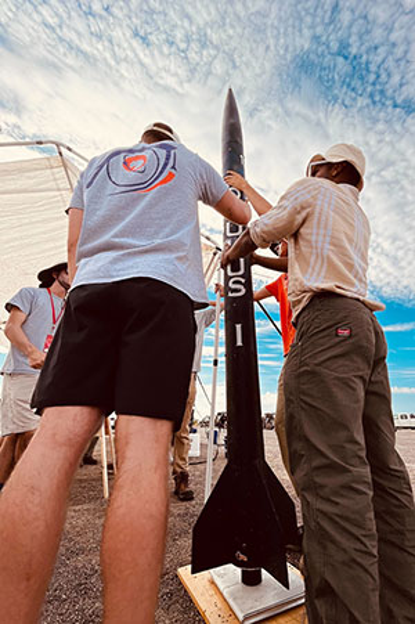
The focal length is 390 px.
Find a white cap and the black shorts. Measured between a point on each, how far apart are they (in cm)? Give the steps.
White cap: pixel (349, 157), depth ~ 189.3 cm
Black shorts: pixel (122, 350), depth ~ 123.6 cm
Offset in the image plane ~ 131.3 cm
Depth offset = 189.3 - 123.6 = 65.7 cm
Straight-line distance = sqrt(offset in the image plane**2 + depth offset**2) = sqrt(131.3**2 + 65.7**2) = 146.8 cm
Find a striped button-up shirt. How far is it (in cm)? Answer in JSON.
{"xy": [320, 241], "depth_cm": 164.5}
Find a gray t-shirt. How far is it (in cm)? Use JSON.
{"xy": [144, 216], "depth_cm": 139.9}
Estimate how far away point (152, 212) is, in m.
1.410
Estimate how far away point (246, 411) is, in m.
2.038
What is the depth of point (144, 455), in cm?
109.8
